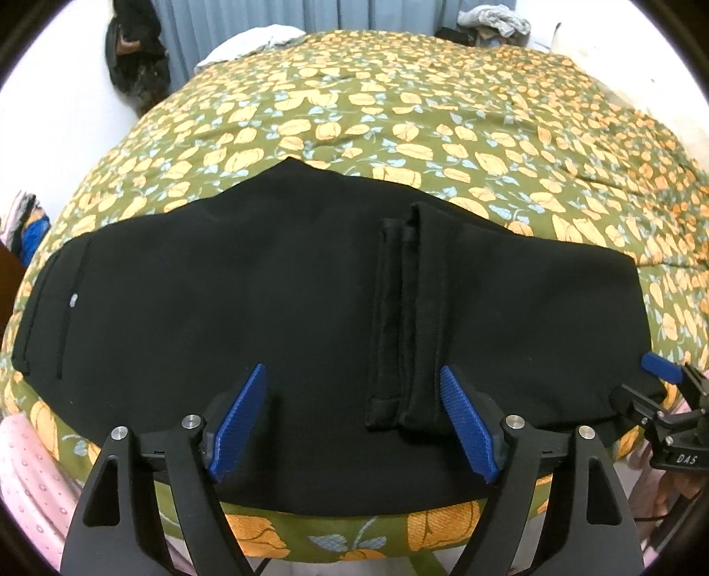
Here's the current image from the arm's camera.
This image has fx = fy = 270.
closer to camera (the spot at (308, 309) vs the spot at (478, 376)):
the spot at (478, 376)
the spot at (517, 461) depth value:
5.3 cm
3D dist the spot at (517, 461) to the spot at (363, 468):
8.7 cm
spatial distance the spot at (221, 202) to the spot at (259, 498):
21.2 cm
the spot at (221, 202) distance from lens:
19.9 cm
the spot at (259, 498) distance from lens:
10.5 cm
